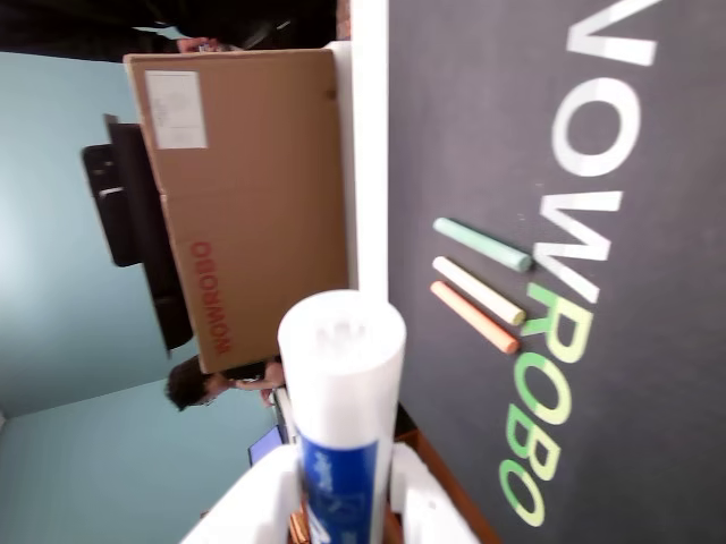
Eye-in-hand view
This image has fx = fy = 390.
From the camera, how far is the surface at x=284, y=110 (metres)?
About 0.471 metres
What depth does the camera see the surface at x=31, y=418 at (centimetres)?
About 287.6 centimetres
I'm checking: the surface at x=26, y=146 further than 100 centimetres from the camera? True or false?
True
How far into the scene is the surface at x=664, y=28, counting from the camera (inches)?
About 5.2 inches
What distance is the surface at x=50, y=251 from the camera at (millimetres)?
About 2411 millimetres
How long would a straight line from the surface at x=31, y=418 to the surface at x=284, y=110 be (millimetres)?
About 3580 millimetres
